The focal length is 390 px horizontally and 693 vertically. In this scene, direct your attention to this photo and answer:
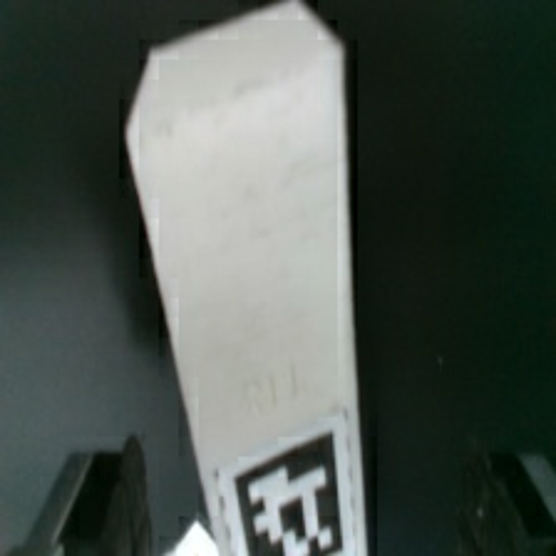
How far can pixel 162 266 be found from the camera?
0.060 meters

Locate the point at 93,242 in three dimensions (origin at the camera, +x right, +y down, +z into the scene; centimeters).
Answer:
(-4.1, -0.4, 8.6)

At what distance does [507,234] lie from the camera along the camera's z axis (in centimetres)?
10.6

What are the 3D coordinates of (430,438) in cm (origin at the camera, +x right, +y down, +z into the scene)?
(4.6, 2.8, 12.1)

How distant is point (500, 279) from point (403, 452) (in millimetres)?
40

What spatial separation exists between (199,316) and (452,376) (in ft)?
0.275

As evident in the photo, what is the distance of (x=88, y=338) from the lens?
0.092m

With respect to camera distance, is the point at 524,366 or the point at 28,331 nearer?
the point at 28,331

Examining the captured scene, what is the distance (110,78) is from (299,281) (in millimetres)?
45

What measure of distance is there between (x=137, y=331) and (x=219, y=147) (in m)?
0.049

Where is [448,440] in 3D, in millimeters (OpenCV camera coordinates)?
(52, 29, 123)

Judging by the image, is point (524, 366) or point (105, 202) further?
point (524, 366)

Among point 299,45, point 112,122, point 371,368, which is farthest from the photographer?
point 371,368

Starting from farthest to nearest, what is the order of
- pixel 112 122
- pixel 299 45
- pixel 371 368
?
pixel 371 368 → pixel 112 122 → pixel 299 45

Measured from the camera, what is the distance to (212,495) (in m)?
0.073

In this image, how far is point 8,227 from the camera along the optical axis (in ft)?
0.270

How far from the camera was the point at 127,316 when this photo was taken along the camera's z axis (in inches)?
3.64

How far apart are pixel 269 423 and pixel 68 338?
5.2 cm

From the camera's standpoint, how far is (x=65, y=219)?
0.275ft

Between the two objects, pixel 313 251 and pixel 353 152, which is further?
pixel 353 152

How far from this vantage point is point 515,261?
0.109m

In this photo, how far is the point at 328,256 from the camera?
0.064 metres
